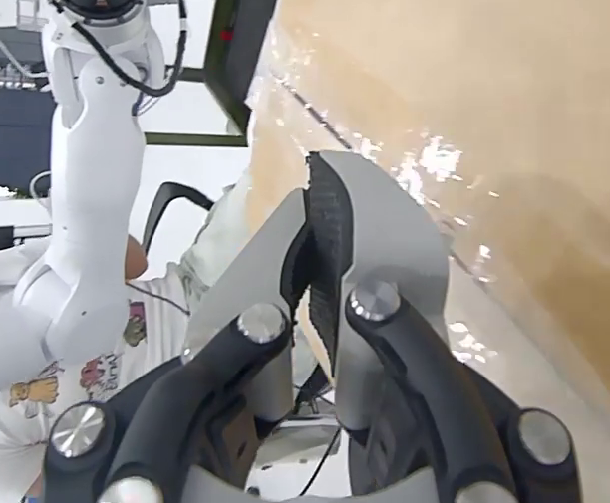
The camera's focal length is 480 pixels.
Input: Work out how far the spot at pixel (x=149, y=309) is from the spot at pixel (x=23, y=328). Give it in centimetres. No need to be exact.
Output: I'd say 33 centimetres.
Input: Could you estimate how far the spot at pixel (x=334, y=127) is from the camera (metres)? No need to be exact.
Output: It's roughly 0.21 metres from the lens.
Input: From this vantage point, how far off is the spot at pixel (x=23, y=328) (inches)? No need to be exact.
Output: 20 inches or so.
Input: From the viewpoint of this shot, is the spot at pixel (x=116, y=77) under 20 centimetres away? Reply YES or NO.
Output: NO
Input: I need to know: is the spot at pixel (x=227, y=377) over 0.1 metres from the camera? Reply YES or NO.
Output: NO
